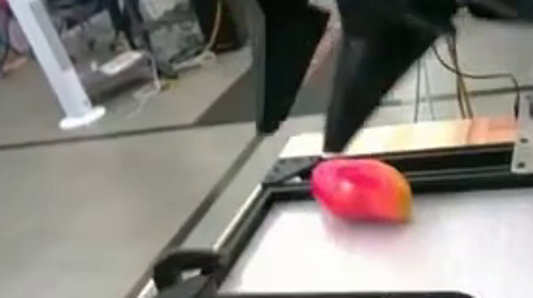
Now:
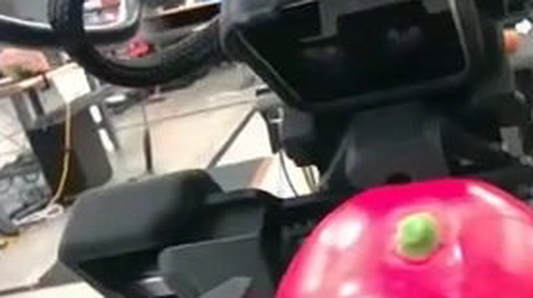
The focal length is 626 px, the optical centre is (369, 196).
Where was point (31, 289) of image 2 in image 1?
[191, 127]
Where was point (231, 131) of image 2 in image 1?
out of view
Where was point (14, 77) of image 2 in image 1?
out of view
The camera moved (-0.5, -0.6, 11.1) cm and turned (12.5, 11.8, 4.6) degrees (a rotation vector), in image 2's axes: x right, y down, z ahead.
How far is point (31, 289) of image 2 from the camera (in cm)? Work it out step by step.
Match in image 1: (191, 127)
Lens distortion: small
Corrected for the turn = (191, 127) rotated by (-12.5, -11.8, -4.6) degrees = (40, 286)
Shift in x = 40 − 31 = 9 px, too small to triangulate
Depth by eye ≈ 292.6 cm
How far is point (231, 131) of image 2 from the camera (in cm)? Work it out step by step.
Match in image 1: out of view, so can't triangulate
Depth by eye ≈ 456.9 cm
